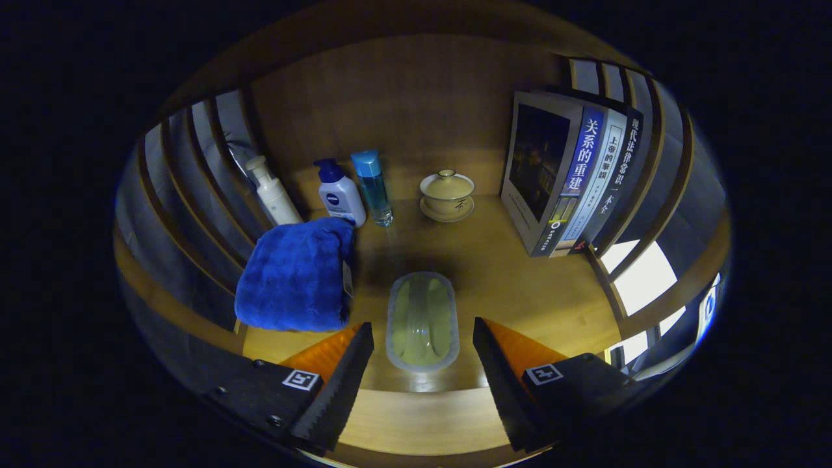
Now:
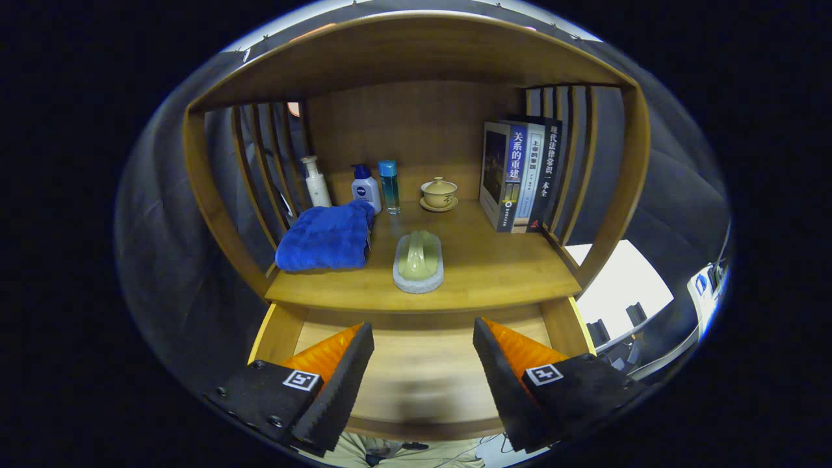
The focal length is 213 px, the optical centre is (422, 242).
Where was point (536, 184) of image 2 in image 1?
[599, 199]
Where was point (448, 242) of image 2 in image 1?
[463, 276]
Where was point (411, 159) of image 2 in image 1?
[403, 143]
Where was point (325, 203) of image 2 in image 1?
[289, 217]
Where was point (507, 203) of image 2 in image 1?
[554, 223]
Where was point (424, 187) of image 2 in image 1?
[424, 186]
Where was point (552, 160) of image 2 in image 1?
[626, 166]
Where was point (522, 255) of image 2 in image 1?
[562, 297]
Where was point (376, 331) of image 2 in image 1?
[376, 380]
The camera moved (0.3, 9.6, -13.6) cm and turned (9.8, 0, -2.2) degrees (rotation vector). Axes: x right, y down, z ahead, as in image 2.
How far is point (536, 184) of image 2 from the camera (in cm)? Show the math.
Same point in image 1: (599, 199)
Lens distortion: too large to triangulate
Depth by eye ≈ 31.8 cm
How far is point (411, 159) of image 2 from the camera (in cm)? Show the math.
Same point in image 1: (403, 143)
Lens distortion: too large to triangulate
Depth by eye ≈ 45.0 cm
